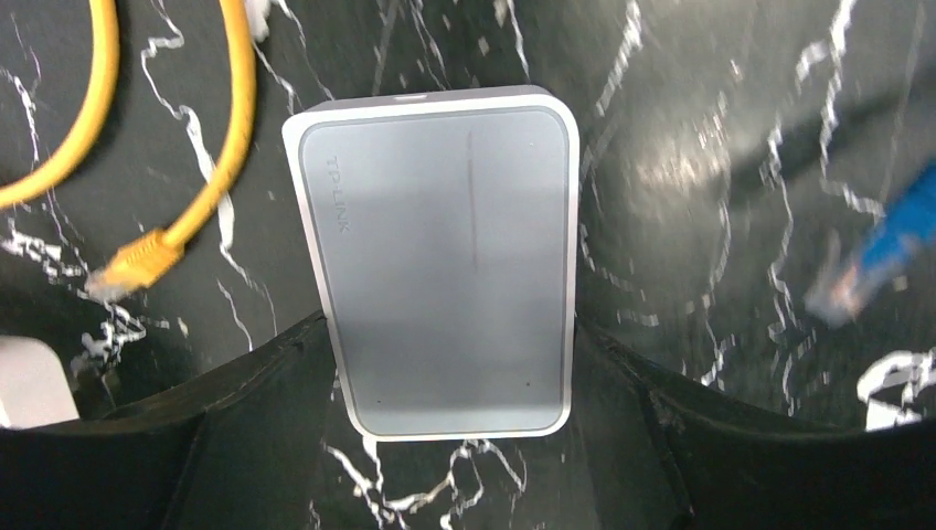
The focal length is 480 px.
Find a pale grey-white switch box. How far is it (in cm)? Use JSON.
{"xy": [437, 173], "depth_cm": 11.2}
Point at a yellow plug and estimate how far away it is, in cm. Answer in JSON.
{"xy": [145, 258], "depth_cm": 16.8}
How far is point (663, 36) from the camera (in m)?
0.12
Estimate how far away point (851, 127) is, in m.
0.12
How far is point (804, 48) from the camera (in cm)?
11.8
